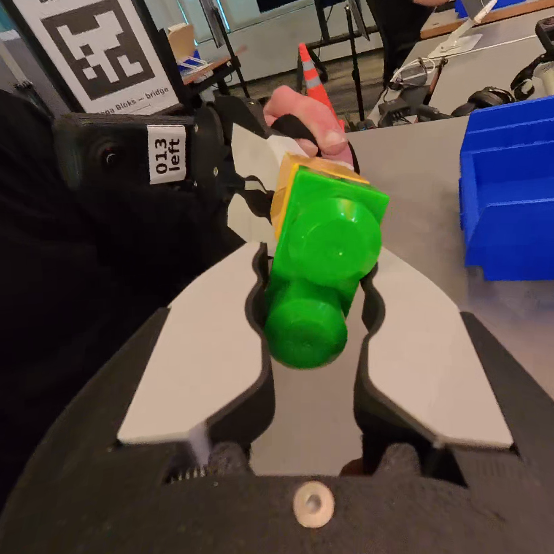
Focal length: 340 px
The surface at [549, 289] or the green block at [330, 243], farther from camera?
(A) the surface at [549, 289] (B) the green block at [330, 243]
(A) the surface at [549, 289]

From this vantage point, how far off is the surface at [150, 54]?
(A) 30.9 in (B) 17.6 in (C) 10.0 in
(A) 30.9 in

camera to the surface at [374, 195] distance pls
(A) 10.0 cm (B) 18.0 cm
(A) 10.0 cm

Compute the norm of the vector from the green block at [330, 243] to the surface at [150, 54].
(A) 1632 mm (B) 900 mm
(B) 900 mm

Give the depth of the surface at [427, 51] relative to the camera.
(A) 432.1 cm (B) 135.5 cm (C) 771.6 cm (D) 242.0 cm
(B) 135.5 cm

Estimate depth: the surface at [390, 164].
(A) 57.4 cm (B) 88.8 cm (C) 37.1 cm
(A) 57.4 cm

